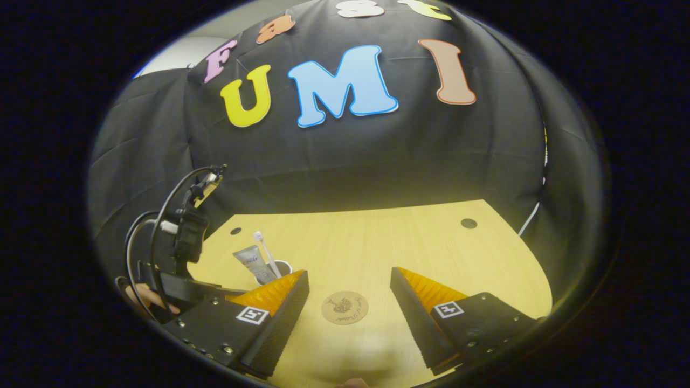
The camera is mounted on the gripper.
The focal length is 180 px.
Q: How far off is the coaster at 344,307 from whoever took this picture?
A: Its depth is about 27 centimetres.
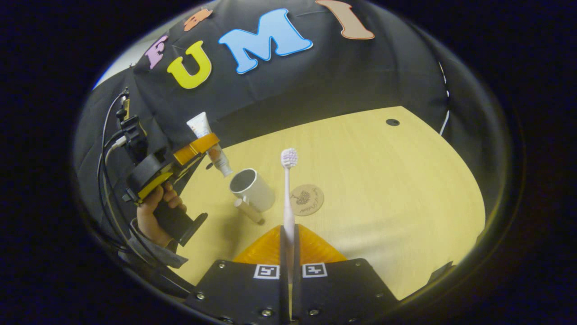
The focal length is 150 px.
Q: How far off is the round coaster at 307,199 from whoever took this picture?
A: Its depth is about 33 centimetres.
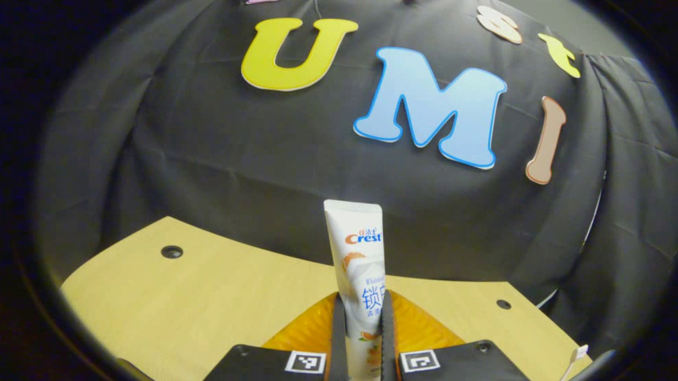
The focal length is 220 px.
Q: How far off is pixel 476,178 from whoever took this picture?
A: Its depth is about 50 centimetres.
